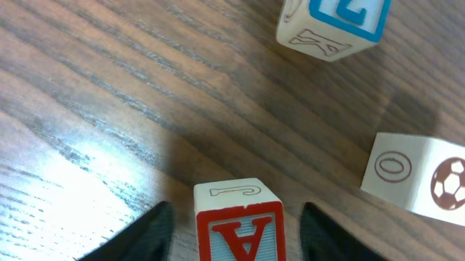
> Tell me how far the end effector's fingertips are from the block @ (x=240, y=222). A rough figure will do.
About 2 cm.
